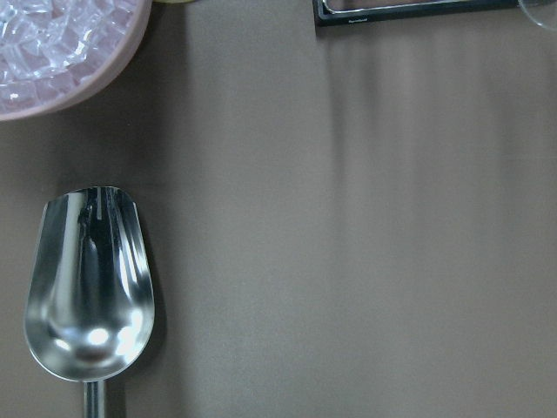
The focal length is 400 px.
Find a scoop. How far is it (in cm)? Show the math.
Location: (90, 311)
Opposite edges: (78, 380), (112, 187)
Span in the image = √((112 − 78)² + (380 − 187)²) = 196 px
Real span ≈ 14.9 cm
Distance = focal length × real span ÷ span in the image = 400 × 14.9 ÷ 196 = 30.4 cm
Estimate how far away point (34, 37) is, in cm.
25.3
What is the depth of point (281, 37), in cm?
33.4
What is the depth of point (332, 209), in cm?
35.0
